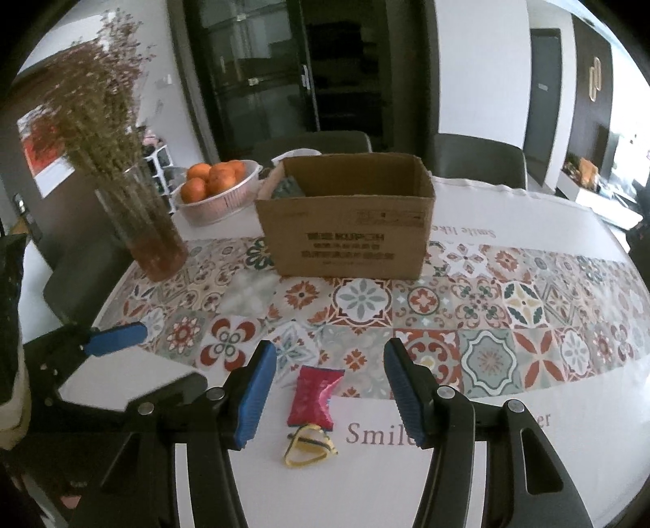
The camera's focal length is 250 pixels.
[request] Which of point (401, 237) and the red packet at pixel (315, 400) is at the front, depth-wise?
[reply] the red packet at pixel (315, 400)
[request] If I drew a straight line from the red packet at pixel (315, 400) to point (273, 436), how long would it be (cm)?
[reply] 7 centimeters
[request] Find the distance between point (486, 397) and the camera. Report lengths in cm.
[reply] 24 centimeters
